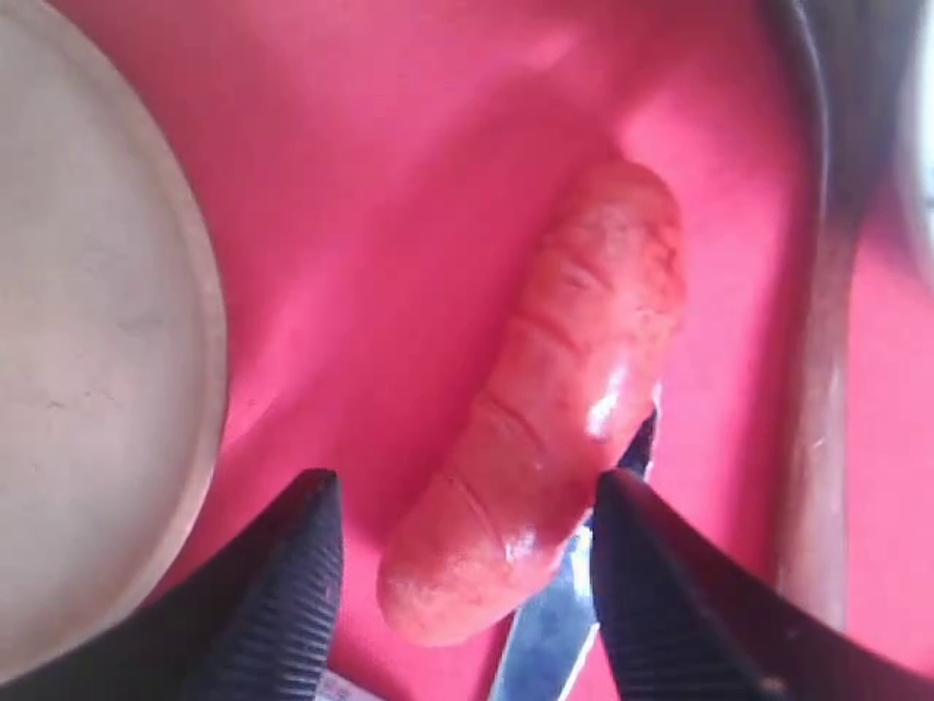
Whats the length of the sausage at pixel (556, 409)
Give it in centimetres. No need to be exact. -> 9 centimetres
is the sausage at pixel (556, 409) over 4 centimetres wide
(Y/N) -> N
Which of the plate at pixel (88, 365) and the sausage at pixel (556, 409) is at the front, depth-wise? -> The sausage
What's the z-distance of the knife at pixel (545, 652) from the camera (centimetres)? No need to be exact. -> 15 centimetres
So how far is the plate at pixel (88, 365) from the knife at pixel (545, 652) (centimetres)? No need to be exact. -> 11 centimetres
